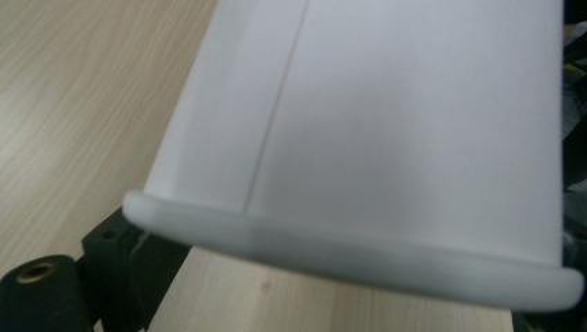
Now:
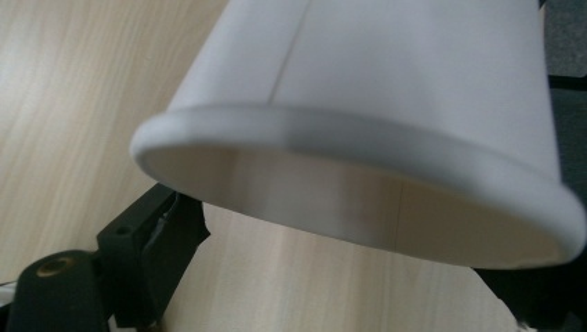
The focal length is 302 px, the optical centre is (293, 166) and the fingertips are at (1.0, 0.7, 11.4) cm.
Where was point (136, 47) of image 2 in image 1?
[133, 110]
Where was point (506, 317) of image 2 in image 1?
out of view
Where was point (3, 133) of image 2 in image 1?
out of view
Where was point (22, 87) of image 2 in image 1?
[7, 134]
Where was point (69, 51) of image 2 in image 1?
[66, 107]
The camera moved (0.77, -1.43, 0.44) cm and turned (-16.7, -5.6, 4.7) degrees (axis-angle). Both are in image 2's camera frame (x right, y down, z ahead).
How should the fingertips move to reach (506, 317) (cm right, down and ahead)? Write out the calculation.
In image 1: out of view, so can't triangulate
Depth by eye ≈ 17.6 cm
Right of the camera = (x - centre x) · depth / focal length = (506 - 293) · 17.6 / 302 = 12.4 cm
Down from the camera = (y - centre y) · depth / focal length = (317 - 166) · 17.6 / 302 = 8.8 cm
Offset = (right, down, depth) - fingertips = (12.4, 8.8, 17.6) - (1.0, 0.7, 11.4) = (11.4, 8.1, 6.2) cm
Would the fingertips close on that exact spot? no
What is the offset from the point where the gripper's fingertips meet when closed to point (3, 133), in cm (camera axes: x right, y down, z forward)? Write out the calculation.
In image 1: out of view, so can't triangulate
Depth by eye ≈ 22.4 cm
Right of the camera ≈ -21.8 cm
Down from the camera ≈ -2.5 cm
Offset = (right, down, depth) - fingertips = (-21.8, -2.5, 22.4) - (1.0, 0.7, 11.4) = (-22.8, -3.2, 11.0) cm
Would the fingertips close on that exact spot? no
